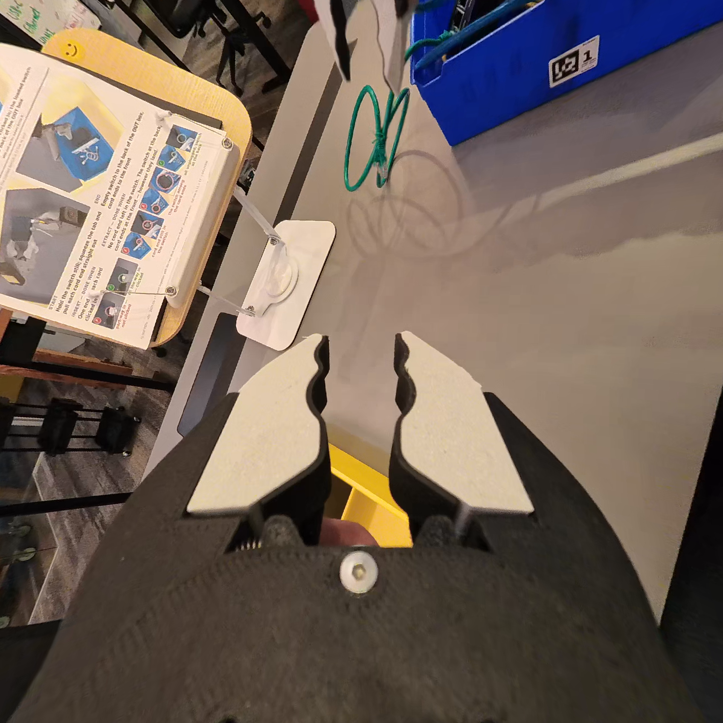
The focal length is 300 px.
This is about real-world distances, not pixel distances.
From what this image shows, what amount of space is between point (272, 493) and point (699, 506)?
0.306 m

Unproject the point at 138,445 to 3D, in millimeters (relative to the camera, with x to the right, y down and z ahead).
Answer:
(-1549, 581, 2102)

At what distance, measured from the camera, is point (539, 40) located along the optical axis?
28.5cm

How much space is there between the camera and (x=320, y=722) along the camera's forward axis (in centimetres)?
3.6

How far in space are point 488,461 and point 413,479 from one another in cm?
1.9

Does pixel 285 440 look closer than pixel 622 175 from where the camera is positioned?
Yes

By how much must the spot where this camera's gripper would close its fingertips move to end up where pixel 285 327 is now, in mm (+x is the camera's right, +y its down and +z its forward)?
(-125, -45, 352)

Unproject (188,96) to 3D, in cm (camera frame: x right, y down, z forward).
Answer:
(-21.4, -32.7, 37.5)

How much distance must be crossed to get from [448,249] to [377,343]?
0.469 feet

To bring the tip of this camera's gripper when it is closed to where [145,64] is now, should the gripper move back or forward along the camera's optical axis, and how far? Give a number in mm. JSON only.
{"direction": "forward", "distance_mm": 223}

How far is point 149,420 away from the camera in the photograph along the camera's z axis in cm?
209.6

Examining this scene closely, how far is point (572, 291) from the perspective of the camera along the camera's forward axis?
28.6cm

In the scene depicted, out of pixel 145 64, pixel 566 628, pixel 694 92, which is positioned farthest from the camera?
pixel 145 64

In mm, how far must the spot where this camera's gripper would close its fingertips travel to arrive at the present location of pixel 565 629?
114

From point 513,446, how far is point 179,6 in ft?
11.580

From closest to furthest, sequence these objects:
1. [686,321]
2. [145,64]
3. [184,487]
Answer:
[184,487], [686,321], [145,64]

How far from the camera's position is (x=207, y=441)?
0.251 feet

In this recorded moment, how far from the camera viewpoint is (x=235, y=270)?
625mm

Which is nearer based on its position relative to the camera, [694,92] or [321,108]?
[694,92]

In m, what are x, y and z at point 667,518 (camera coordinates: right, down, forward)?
(0.221, 0.114, 0.220)

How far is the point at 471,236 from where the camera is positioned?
13.98 inches

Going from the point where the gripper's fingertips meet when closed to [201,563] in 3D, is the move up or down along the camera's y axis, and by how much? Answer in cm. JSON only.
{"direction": "down", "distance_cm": 4.6}

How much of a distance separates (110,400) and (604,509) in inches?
128.27

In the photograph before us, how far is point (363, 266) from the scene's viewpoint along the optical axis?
437 millimetres

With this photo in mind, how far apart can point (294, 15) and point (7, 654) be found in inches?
148.04

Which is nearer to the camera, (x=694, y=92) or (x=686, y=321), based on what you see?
(x=686, y=321)

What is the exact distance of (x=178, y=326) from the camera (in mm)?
370
